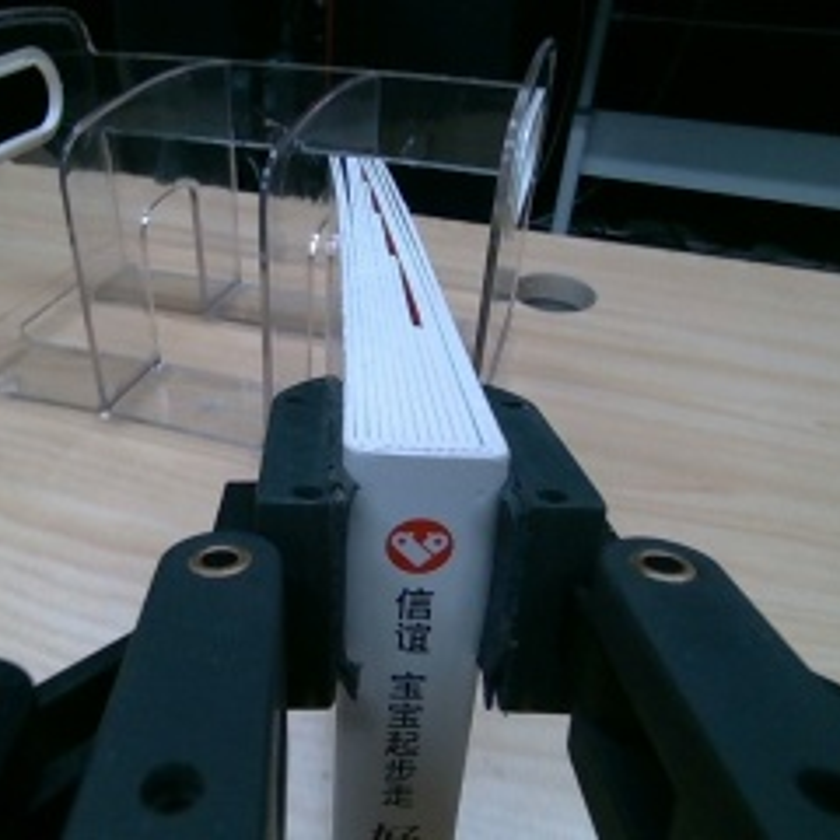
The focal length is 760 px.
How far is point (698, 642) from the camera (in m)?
0.062
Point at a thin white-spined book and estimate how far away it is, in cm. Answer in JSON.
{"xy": [425, 456], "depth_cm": 8.0}
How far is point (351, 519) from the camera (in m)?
0.082
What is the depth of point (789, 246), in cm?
188.5
